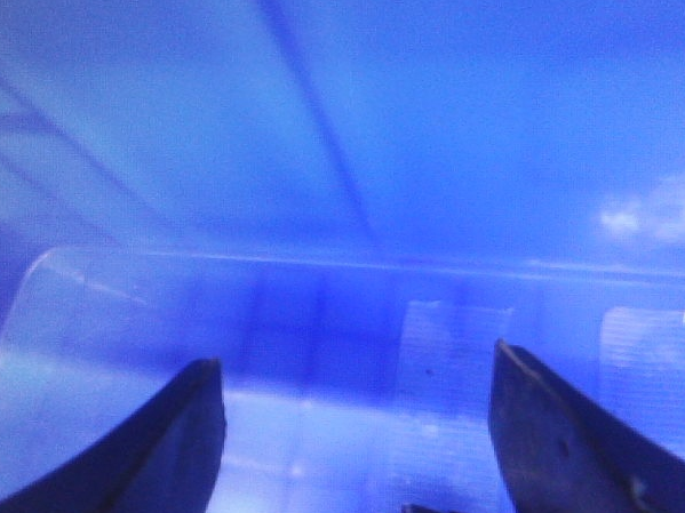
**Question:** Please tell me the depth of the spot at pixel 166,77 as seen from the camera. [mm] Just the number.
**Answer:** 101

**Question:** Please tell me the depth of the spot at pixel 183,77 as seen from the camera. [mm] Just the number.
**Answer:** 100

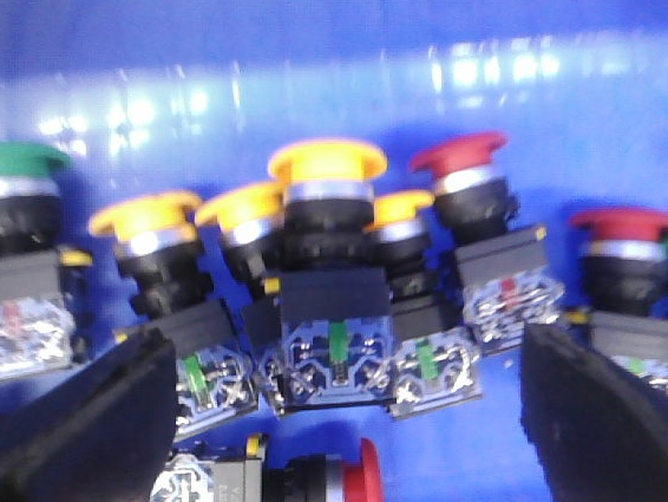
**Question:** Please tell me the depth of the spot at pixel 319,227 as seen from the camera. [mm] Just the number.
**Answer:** 175

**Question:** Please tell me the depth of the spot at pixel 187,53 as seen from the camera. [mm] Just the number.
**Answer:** 233

